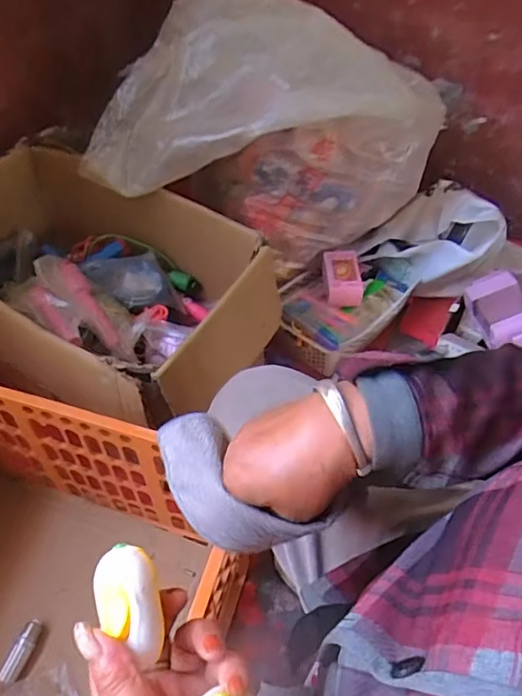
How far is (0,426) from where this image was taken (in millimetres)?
751

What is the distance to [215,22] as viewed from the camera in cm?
90.0

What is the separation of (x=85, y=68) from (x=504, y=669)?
1361 mm

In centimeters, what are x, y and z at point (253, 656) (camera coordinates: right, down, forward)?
(-1.0, 44.1, 73.4)

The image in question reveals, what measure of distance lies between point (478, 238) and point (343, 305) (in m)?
0.267

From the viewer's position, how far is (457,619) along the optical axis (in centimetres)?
23.3

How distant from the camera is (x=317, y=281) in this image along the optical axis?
3.708 ft

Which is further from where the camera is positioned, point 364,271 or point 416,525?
point 364,271

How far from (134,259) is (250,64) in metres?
0.367

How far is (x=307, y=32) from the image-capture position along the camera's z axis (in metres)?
0.892

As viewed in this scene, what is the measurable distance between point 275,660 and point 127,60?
4.320 ft

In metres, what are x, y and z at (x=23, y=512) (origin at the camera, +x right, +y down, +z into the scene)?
(-0.396, 0.274, 0.860)

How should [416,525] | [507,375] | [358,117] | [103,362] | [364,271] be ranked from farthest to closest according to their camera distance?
[364,271], [358,117], [103,362], [416,525], [507,375]

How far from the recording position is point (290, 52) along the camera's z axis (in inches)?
34.31

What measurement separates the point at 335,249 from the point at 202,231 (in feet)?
0.926

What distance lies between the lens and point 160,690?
0.860ft

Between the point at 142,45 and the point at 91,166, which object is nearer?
the point at 91,166

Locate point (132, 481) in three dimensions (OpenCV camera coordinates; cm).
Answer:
(-18.4, 19.2, 74.6)

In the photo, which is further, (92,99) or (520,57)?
(92,99)

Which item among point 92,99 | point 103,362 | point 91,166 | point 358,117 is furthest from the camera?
point 92,99

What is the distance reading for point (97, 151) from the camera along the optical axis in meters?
0.926

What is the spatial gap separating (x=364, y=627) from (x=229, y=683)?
0.248 feet

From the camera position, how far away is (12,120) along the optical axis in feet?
3.760
